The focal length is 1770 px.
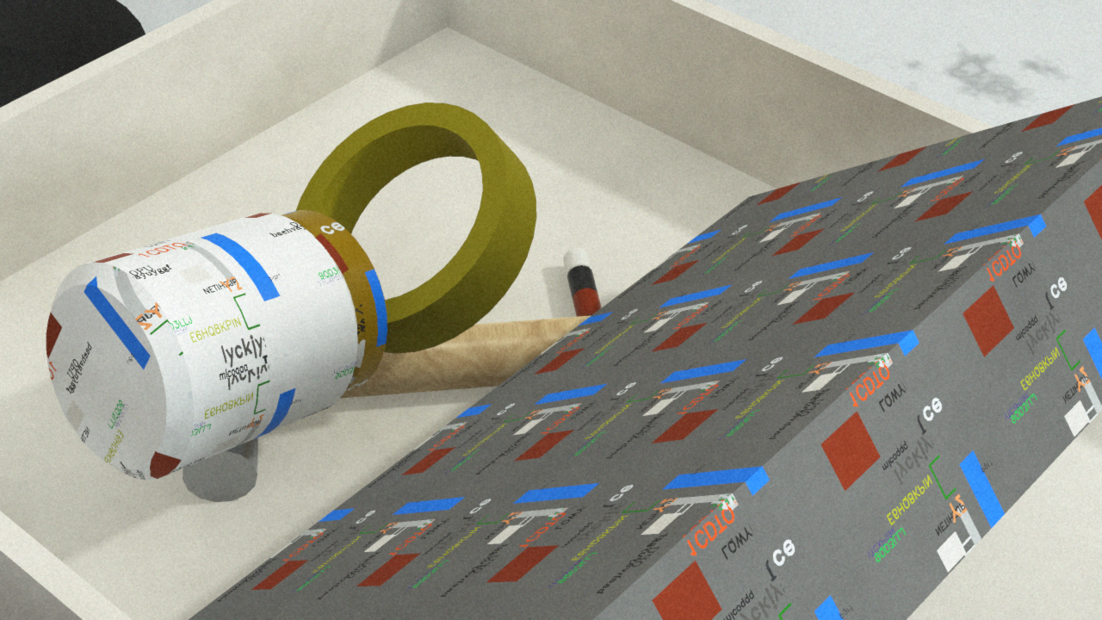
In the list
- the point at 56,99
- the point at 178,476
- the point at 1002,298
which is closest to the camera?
the point at 1002,298

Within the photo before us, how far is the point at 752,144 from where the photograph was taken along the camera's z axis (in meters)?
0.798

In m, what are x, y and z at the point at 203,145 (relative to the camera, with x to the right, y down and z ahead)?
(-0.159, -0.075, 0.808)

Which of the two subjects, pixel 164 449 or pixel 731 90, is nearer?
pixel 164 449

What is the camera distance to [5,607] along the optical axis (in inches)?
22.33

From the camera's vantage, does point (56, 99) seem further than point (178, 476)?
Yes

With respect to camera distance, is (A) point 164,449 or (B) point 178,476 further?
(B) point 178,476

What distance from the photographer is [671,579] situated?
39.8cm

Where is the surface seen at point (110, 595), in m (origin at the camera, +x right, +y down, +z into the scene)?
(-0.154, 0.100, 0.620)

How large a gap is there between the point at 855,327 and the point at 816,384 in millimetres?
35

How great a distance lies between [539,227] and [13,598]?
304mm

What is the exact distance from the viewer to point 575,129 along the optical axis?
0.837 meters

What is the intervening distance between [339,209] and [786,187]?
6.96 inches

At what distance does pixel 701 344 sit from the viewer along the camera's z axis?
54.6 cm

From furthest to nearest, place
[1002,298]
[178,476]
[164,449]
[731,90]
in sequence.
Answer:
[731,90], [178,476], [164,449], [1002,298]

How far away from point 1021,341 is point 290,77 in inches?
17.62

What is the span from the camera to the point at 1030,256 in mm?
488

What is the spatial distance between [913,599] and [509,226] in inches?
10.06

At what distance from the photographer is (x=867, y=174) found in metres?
0.647

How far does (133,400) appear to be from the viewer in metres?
0.578

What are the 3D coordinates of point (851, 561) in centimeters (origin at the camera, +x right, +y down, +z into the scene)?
(7.3, 6.1, 43.1)

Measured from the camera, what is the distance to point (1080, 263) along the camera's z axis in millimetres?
500

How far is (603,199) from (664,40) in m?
0.078
